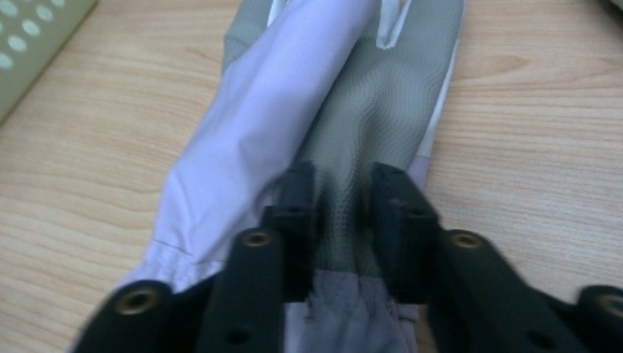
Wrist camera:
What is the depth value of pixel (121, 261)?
148 mm
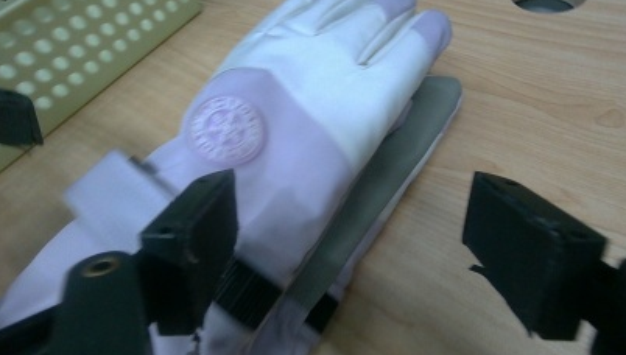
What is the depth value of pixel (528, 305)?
72 mm
